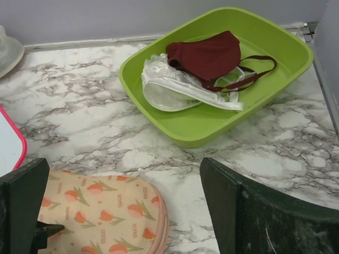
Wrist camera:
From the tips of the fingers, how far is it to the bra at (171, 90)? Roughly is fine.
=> 41 cm
